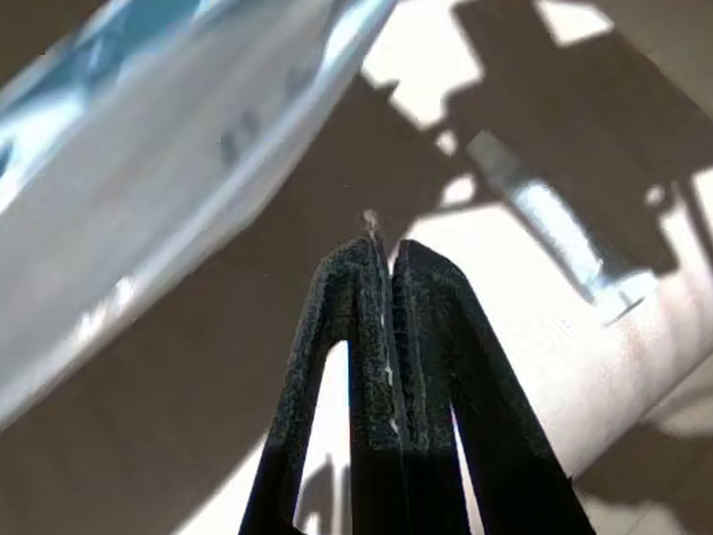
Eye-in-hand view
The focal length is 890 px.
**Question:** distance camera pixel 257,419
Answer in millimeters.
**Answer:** approximately 270 mm

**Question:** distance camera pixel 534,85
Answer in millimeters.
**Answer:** approximately 315 mm

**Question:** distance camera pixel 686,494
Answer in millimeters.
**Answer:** approximately 1027 mm

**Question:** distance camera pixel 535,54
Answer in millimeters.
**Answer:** approximately 320 mm

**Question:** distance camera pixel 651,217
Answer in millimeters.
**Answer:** approximately 302 mm

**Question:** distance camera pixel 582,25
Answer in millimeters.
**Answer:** approximately 326 mm

